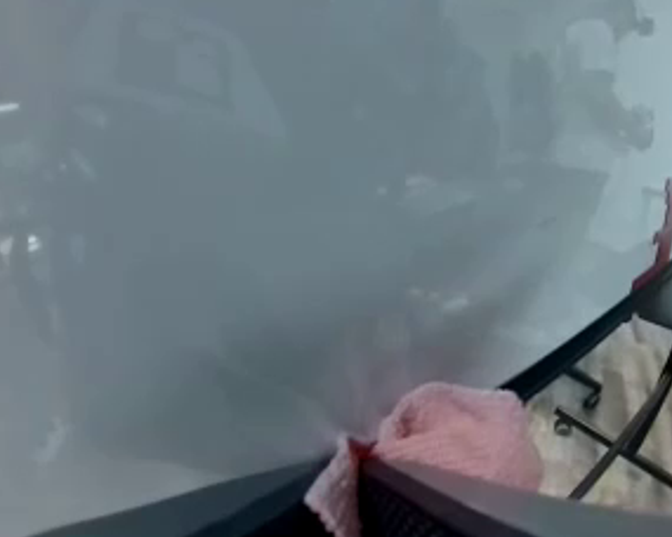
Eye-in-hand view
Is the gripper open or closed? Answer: Closed on something
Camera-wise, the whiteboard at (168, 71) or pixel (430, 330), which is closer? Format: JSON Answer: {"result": "whiteboard at (168, 71)"}
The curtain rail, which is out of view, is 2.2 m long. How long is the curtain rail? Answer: 2.2 m
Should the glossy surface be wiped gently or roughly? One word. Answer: Gently
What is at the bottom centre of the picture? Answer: It is a pink cloth held by the gripper.
